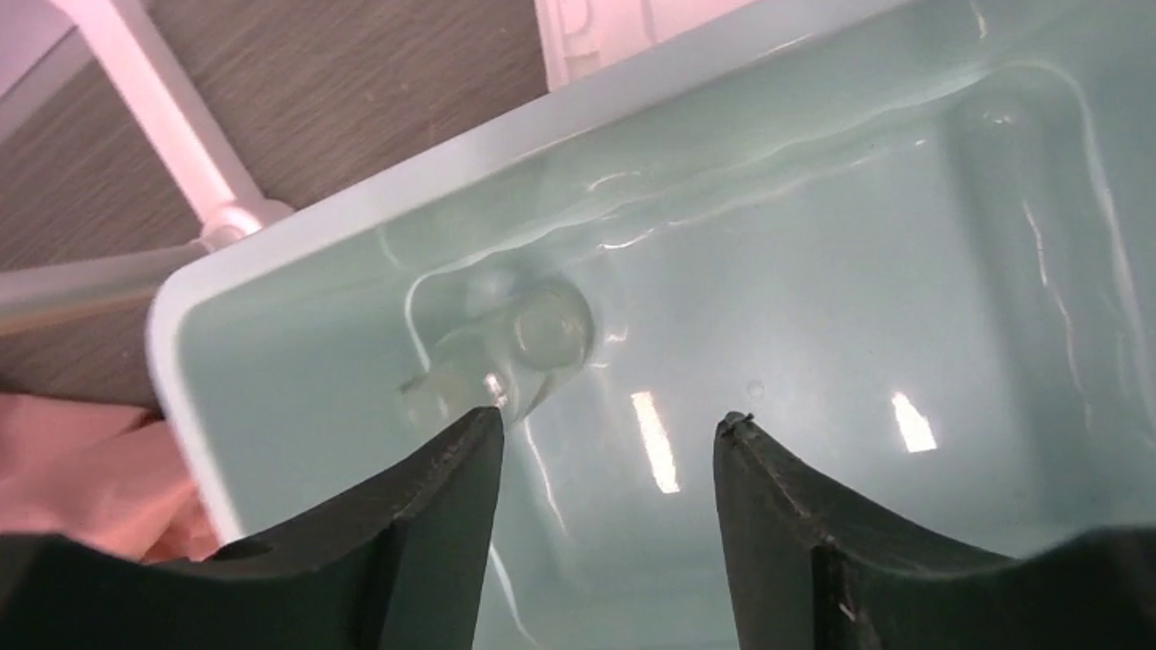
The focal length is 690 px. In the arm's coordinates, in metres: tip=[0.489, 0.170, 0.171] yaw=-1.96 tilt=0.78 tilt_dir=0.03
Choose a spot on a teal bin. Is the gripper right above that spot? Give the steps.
Teal bin: pixel (903, 216)
Spot straight below the gripper: (744, 328)
Error right in the image ≈ 0.059 m
Error up in the image ≈ 0.047 m
Image right, in the arm's axes = (cos(yaw), sin(yaw)) = (cos(-1.96), sin(-1.96)) = (-0.379, -0.925)
Image up, in the arm's axes = (-sin(yaw), cos(yaw)) = (0.925, -0.379)
Move = error right × image right + error up × image up = 0.059 × (-0.379, -0.925) + 0.047 × (0.925, -0.379) = (0.021, -0.072) m
Target = tip + move = (0.489, 0.170) + (0.021, -0.072) = (0.510, 0.098) m
Distance to move = √(0.021² + (-0.072)²) = 0.075 m
Lined up (within 0.02 m)? 0.075 ≥ 0.02, so no
